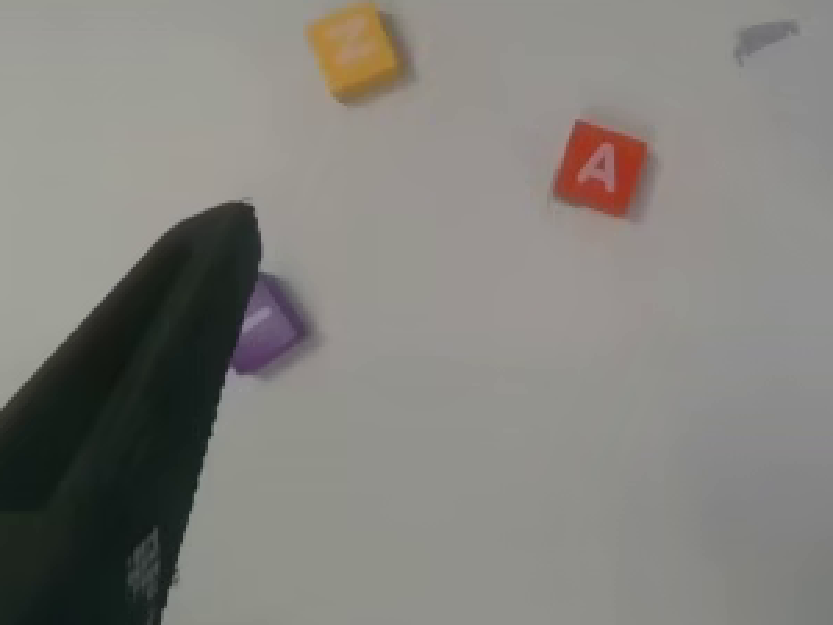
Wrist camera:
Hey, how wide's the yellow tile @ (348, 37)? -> 2.8 cm.
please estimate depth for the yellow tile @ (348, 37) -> 35.3 cm.
